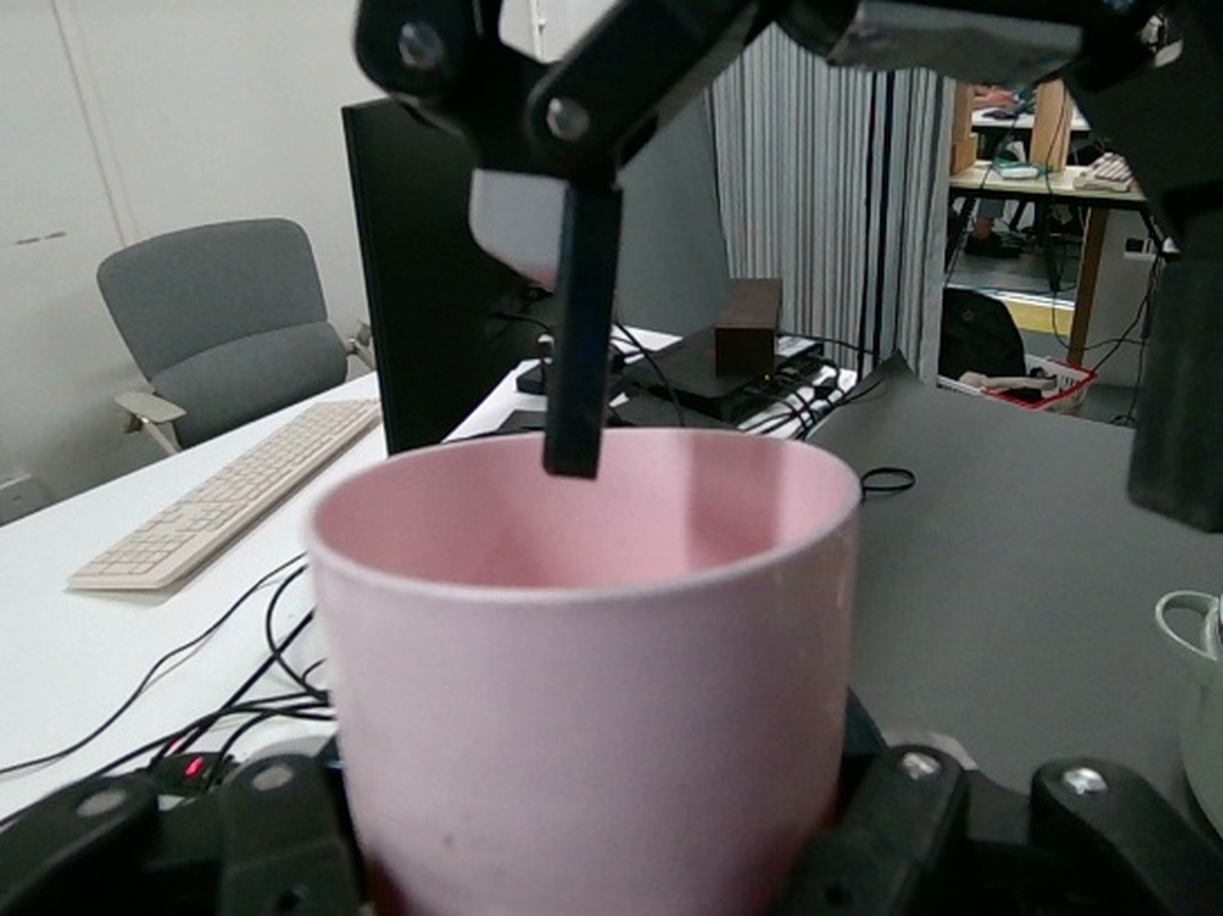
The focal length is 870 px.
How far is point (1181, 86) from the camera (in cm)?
12.3
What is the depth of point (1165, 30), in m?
0.126
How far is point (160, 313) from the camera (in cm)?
179.5
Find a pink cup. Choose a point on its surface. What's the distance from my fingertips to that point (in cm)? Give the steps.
Where the fingertips would meet: pixel (623, 715), depth ≈ 16.4 cm
Pink cup: pixel (593, 674), depth ≈ 8.3 cm
Forward = object depth − fingertip depth = 8.3 − 16.4 = -8.1 cm
Right of the fingertips ≈ 0.2 cm
Down from the fingertips ≈ -3.5 cm
Straight-line distance = √(forward² + right² + down²) = √((-8.1)² + 0.2² + (-3.5)²) = 8.8 cm
